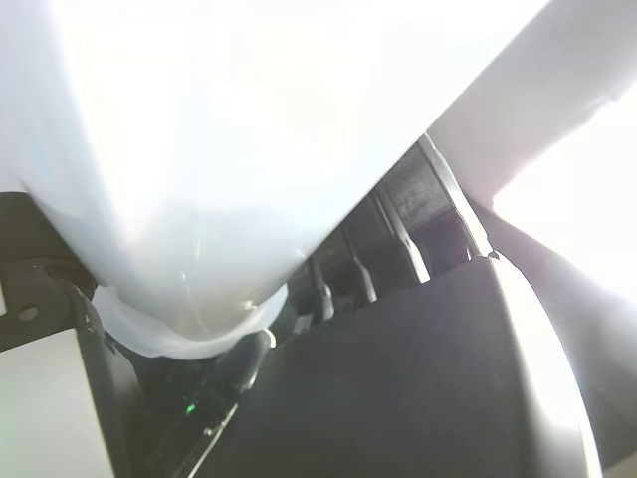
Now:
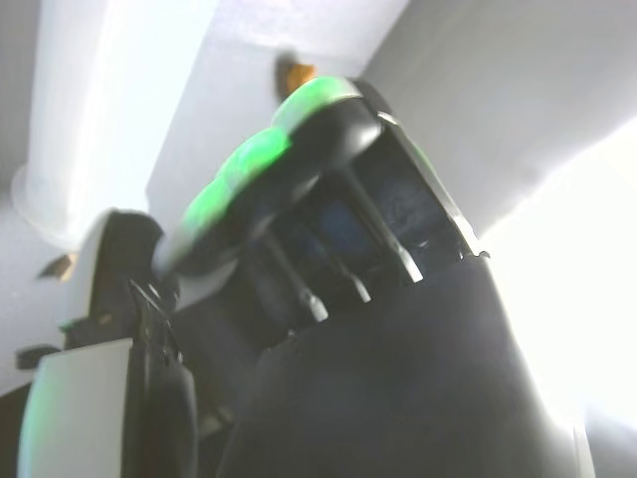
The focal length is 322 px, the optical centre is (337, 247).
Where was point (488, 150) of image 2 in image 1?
[558, 14]
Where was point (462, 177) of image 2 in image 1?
[517, 59]
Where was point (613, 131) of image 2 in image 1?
out of view
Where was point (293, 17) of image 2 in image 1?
out of view
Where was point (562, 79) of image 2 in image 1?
out of view
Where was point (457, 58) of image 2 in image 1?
out of view
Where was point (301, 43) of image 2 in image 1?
out of view
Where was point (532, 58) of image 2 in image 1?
out of view
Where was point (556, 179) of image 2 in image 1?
out of view
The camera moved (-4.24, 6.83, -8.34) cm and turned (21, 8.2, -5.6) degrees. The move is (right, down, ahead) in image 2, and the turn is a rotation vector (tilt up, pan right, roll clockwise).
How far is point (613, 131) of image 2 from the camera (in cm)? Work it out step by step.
In image 1: out of view, so can't triangulate
Depth ≈ 42.3 cm
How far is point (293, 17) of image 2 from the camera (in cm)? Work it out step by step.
In image 1: out of view, so can't triangulate
Depth ≈ 26.2 cm
